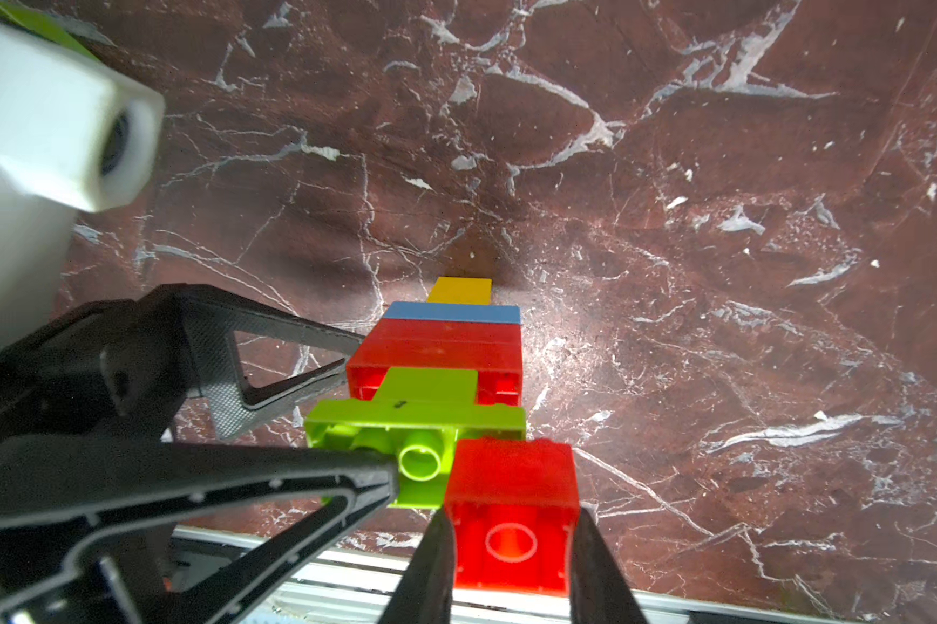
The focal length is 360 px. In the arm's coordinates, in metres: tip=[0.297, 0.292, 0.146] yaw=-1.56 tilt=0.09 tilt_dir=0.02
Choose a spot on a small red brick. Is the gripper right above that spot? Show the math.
Small red brick: pixel (513, 475)
Where the gripper would land: (512, 524)
Error right in the image ≈ 0.000 m
Error up in the image ≈ 0.013 m
Image right, in the arm's axes = (cos(yaw), sin(yaw)) = (cos(-1.56), sin(-1.56)) = (0.011, -1.000)
Image up, in the arm's axes = (-sin(yaw), cos(yaw)) = (1.000, 0.011)
Move = error right * image right + error up * image up = 0.000 * (0.011, -1.000) + 0.013 * (1.000, 0.011) = (0.013, 0.000) m
Target = tip + move = (0.297, 0.292) + (0.013, 0.000) = (0.310, 0.292) m
Distance to move = sqrt(0.013^2 + 0.000^2) = 0.013 m
Lined up (within 0.02 m)? 0.013 < 0.02, so yes
